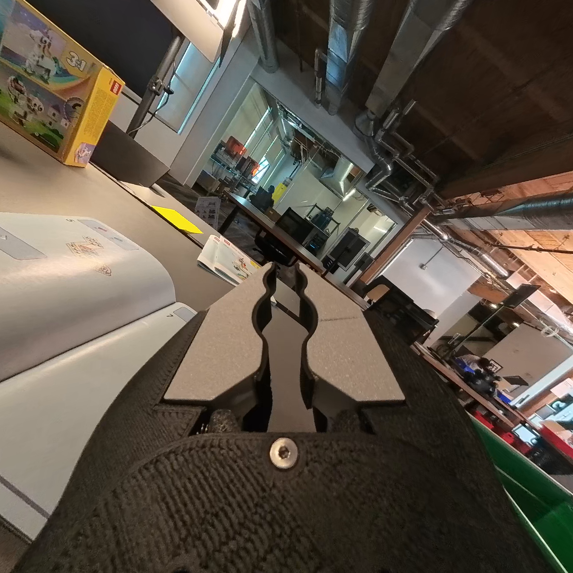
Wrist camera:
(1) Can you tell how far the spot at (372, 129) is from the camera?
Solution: 4.09 meters.
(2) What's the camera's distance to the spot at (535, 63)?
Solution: 2.14 meters.
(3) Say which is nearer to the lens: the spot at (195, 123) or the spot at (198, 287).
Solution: The spot at (198, 287).
